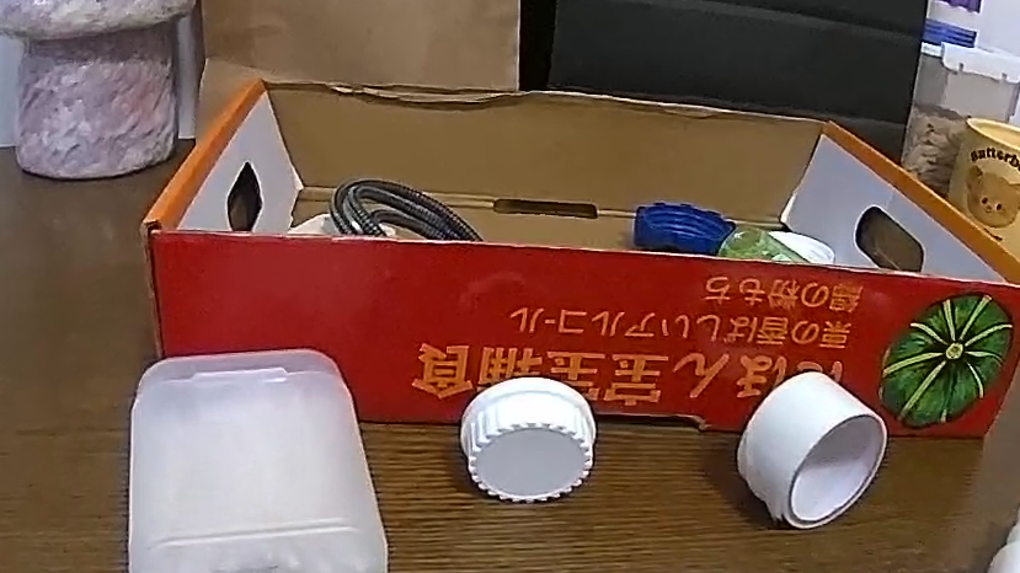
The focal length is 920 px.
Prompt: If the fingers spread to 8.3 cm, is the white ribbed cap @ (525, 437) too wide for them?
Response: nope

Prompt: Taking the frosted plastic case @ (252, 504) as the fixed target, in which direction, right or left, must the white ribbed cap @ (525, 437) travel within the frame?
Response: left

